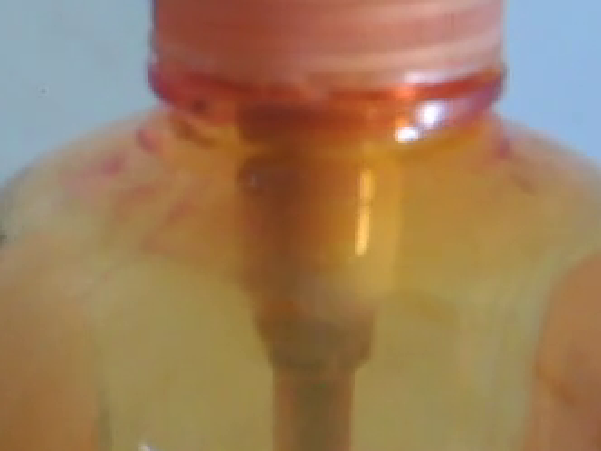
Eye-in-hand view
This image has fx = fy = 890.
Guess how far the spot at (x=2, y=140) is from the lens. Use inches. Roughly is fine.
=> Around 16 inches.
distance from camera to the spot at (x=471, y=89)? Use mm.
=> 523 millimeters or so.
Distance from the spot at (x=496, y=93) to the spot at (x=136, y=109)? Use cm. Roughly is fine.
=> Close to 21 centimeters.
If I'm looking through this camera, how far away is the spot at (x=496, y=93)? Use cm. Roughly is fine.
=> That's 53 centimeters.
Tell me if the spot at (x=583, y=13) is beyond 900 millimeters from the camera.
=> no
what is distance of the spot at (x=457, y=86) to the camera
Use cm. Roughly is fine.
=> 52 centimeters, roughly.
